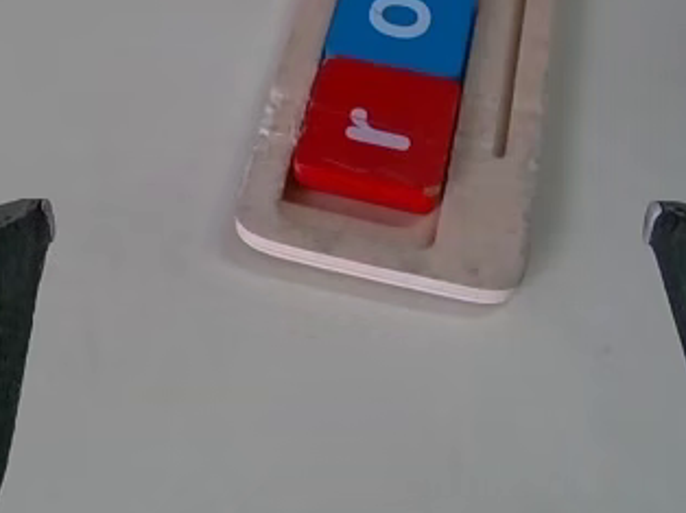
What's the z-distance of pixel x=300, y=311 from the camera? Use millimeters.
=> 172 millimeters.
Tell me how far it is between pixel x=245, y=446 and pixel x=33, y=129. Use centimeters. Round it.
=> I'd say 8 centimeters.
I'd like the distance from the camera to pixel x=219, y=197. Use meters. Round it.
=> Estimated at 0.18 meters.
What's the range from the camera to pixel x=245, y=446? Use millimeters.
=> Close to 160 millimeters.
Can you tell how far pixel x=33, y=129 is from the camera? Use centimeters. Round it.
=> The depth is 18 centimeters.
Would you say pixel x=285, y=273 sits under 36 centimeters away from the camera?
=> Yes.
